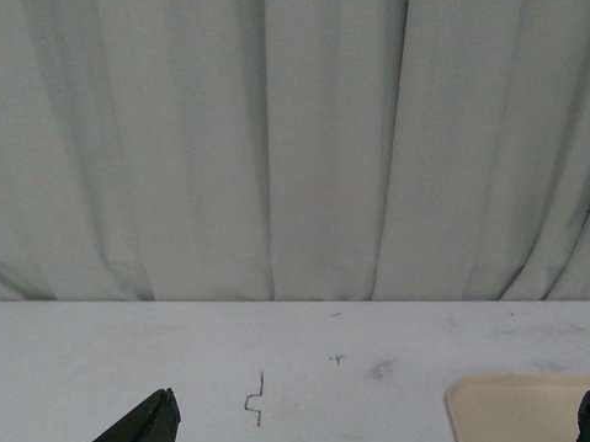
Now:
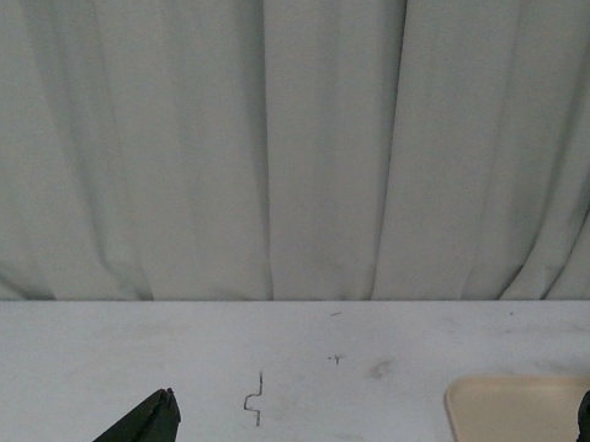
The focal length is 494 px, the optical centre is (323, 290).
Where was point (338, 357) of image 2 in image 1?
[338, 358]
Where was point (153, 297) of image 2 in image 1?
[154, 297]
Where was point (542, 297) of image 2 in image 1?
[543, 297]
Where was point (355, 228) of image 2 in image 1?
[356, 228]
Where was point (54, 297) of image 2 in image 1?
[55, 297]
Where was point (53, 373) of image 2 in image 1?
[54, 373]
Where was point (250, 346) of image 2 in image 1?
[251, 346]
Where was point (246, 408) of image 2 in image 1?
[247, 408]
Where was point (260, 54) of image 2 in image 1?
[262, 55]
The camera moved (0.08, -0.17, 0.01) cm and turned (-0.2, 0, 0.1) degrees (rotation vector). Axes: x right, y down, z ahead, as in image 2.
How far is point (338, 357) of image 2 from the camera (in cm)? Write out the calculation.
Match in image 1: (338, 358)
Lens distortion: small
Without the rotation = (338, 358) rotated by (0.2, 0, -0.1) degrees = (338, 356)
Disparity in y = 356 - 357 = -1 px, too small to triangulate
Depth by eye ~ 51.1 cm
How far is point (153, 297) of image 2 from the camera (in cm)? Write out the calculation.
Match in image 1: (154, 297)
Lens distortion: small
Without the rotation = (154, 297) rotated by (0.2, 0, -0.1) degrees = (154, 296)
Disparity in x = 154 - 153 = 1 px, too small to triangulate
Depth by eye ~ 57.9 cm
